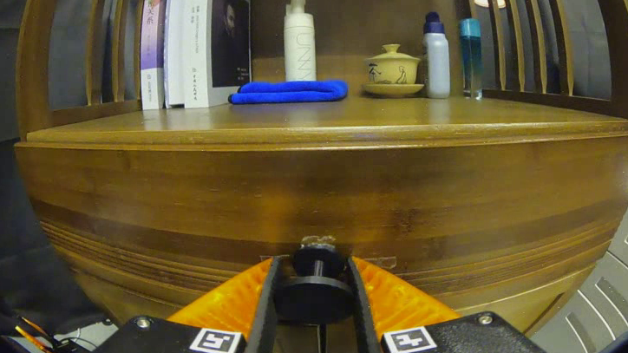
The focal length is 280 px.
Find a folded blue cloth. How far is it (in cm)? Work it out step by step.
Location: (290, 92)
Edges: (231, 93), (348, 90)
Apparent size = √((348 − 231)² + (93 − 90)²) = 117 px
Actual size ≈ 14.6 cm
Distance from the camera = focal length × actual size ÷ apparent size = 280 × 14.6 ÷ 117 = 34.9 cm
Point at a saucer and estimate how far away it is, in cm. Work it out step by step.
Location: (393, 91)
Edges: (364, 90), (419, 90)
Apparent size = 419 − 364 = 55 px
Actual size ≈ 7.4 cm
Distance from the camera = focal length × actual size ÷ apparent size = 280 × 7.4 ÷ 55 = 37.7 cm
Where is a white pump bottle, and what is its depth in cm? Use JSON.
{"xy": [299, 36], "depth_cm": 37.0}
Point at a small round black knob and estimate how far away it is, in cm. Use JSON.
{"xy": [314, 293], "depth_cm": 11.1}
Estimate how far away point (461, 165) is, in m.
0.14
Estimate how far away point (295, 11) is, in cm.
37.0
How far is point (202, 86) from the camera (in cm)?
32.1
